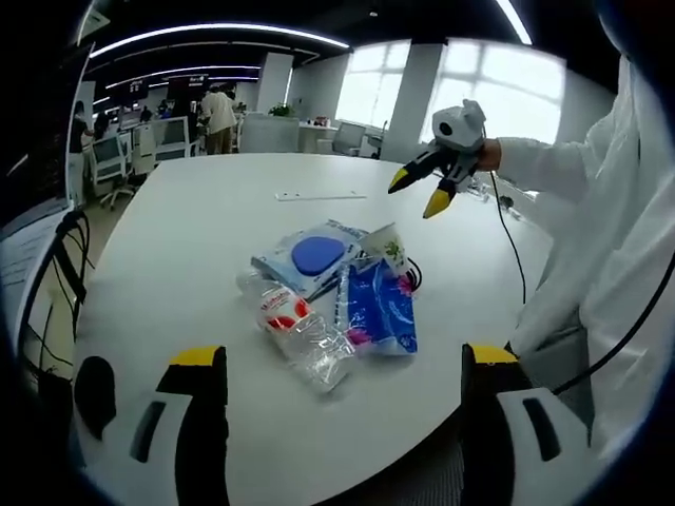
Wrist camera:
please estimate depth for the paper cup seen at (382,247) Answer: Roughly 33.4cm.
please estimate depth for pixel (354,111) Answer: Roughly 371.3cm.
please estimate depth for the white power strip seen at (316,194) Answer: Roughly 63.7cm.
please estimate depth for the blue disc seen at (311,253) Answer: Roughly 37.0cm.
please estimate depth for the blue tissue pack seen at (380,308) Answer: Roughly 26.0cm.
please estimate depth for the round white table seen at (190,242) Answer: Roughly 34.1cm.
